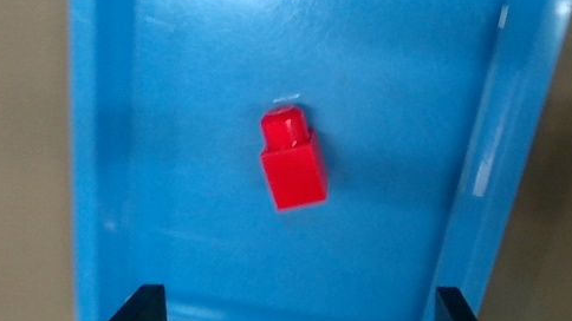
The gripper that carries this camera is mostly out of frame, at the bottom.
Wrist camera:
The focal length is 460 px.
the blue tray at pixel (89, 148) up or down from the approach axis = up
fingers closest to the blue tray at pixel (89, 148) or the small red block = small red block
